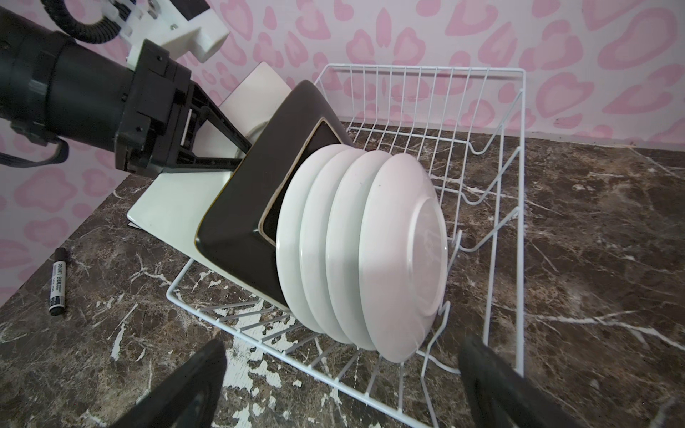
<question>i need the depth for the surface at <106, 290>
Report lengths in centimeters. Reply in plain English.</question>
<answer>The surface at <106, 290> lies at roughly 41.1cm from the camera.</answer>
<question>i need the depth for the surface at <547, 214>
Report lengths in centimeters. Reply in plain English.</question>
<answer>The surface at <547, 214> lies at roughly 35.6cm from the camera.</answer>
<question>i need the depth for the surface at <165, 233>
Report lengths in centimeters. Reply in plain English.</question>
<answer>The surface at <165, 233> lies at roughly 19.5cm from the camera.</answer>
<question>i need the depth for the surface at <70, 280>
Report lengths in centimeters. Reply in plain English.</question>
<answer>The surface at <70, 280> lies at roughly 43.5cm from the camera.</answer>
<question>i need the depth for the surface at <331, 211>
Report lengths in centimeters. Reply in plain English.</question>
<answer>The surface at <331, 211> lies at roughly 19.8cm from the camera.</answer>
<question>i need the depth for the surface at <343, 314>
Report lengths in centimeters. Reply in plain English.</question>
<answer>The surface at <343, 314> lies at roughly 19.7cm from the camera.</answer>
